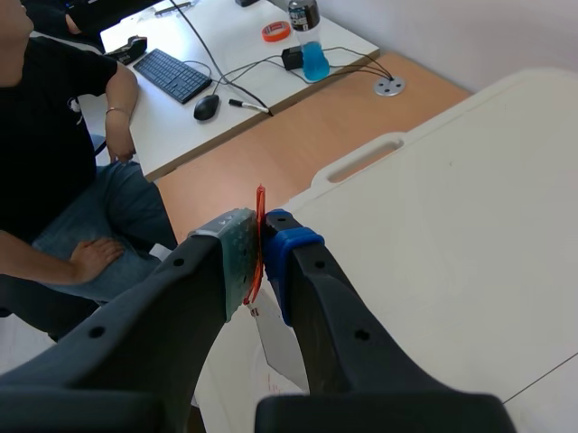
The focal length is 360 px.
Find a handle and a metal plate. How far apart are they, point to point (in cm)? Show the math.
Handle: pixel (390, 142), depth ≈ 44.5 cm
Metal plate: pixel (386, 87), depth ≈ 84.4 cm
Difference across the image ≈ 23.4 cm
Depth difference = 84.4 - 44.5 = 39.9 cm
Distance = √(difference across the image² + depth difference²) = √(23.4² + 39.9²) = 46.3 cm
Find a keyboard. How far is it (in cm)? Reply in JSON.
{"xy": [181, 81], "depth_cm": 107.4}
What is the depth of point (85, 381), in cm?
5.4
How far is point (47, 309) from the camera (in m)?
1.056
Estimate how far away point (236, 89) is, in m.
0.989
